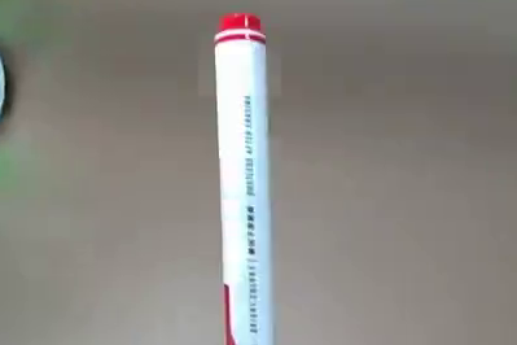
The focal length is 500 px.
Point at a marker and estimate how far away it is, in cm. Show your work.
Location: (239, 40)
Endpoints: (223, 257), (271, 255)
Apparent size = √((271 - 223)² + (257 - 255)²) = 48 px
Physical size ≈ 1.4 cm
Depth = focal length · physical size / apparent size = 500 · 1.4 / 48 = 14.6 cm
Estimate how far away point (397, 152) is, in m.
0.52
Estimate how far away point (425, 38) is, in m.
0.50
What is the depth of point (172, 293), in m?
0.58
